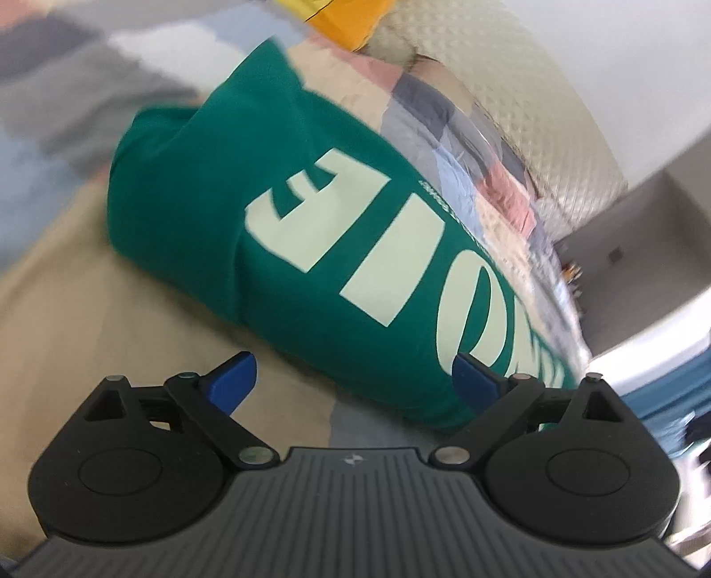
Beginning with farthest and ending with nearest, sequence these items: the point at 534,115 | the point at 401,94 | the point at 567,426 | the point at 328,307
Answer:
the point at 534,115 > the point at 401,94 > the point at 328,307 > the point at 567,426

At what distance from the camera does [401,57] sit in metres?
0.944

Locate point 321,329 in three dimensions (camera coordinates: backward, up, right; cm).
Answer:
(-18.1, -2.7, -1.9)

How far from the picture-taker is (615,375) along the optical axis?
54.66 inches

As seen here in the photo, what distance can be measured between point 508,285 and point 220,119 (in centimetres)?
27.7

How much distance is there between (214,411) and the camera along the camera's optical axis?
0.076 m

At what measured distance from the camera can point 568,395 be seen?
8.1 centimetres

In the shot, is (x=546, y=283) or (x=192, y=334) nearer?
(x=192, y=334)

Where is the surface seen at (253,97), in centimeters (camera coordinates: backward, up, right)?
(-17.4, 11.1, -6.2)

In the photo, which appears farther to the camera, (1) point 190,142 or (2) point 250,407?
(2) point 250,407

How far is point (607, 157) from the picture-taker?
1067mm

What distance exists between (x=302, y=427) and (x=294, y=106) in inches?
8.52

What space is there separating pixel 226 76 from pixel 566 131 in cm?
126.2

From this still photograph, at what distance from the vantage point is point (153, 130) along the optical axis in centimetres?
13.1

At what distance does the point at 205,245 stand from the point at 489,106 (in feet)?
3.970

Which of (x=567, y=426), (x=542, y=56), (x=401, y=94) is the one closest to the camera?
(x=567, y=426)

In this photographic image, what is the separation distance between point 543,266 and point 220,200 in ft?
3.378

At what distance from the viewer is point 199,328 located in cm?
19.2

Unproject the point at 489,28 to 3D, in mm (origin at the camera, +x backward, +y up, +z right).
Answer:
(-836, 868, 463)

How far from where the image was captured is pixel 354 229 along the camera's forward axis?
203mm

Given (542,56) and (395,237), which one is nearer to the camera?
(395,237)

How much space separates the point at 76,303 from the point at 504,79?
1.296 metres

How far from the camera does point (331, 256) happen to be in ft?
0.607
